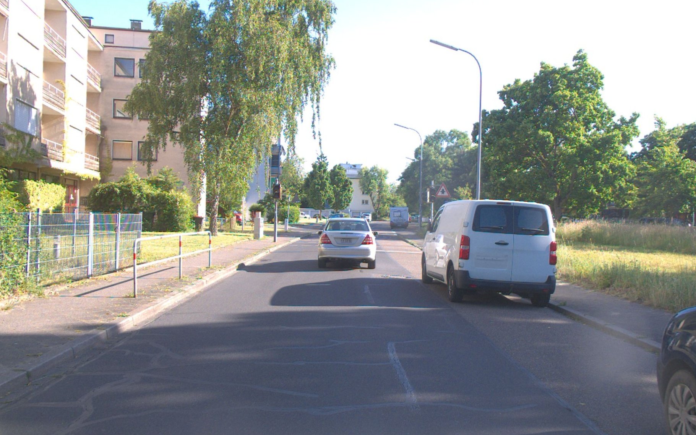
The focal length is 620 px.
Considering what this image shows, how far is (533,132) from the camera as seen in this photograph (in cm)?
4397

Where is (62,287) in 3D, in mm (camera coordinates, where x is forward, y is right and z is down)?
(10952, -5063, 1178)

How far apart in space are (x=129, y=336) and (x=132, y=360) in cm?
144

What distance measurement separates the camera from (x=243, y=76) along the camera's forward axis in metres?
27.3

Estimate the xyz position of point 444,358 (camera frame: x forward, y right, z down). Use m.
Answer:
(6.73, 1.05, 1.46)

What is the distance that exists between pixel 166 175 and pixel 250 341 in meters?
33.1

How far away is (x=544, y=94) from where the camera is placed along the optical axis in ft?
150

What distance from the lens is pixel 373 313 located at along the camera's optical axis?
32.1ft

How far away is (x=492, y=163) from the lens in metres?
49.4

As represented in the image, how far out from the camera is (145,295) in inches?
430

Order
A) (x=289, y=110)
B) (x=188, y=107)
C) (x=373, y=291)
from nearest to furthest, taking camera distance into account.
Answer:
1. (x=373, y=291)
2. (x=188, y=107)
3. (x=289, y=110)

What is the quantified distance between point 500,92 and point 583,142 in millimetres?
7417

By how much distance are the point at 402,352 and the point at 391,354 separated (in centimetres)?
15

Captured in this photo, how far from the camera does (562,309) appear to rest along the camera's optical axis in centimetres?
1119

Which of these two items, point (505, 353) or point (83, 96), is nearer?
point (505, 353)

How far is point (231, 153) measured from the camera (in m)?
30.0

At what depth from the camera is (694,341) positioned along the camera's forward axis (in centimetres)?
407

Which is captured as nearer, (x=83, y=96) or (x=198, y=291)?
(x=198, y=291)

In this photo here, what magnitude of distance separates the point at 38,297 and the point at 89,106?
119 feet

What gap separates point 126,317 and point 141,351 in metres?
1.89

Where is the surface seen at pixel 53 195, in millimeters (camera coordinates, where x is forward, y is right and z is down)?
(36311, -17335, -1246)

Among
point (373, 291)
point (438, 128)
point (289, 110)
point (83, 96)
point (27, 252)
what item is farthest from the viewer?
point (438, 128)

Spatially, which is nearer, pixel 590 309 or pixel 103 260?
pixel 590 309
